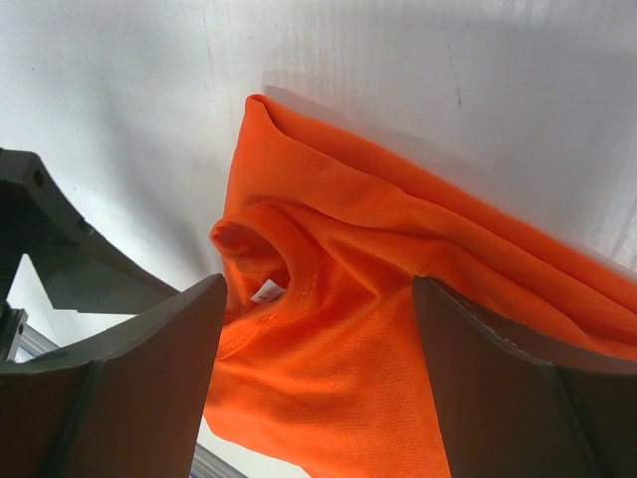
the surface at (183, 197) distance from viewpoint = 22.1 cm
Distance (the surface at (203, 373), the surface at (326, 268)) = 6.2 cm
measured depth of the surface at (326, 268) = 16.0 cm
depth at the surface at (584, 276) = 12.2 cm
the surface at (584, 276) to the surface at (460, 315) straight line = 5.2 cm
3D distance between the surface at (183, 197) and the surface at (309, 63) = 11.5 cm
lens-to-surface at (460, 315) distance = 10.2 cm
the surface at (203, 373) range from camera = 12.5 cm
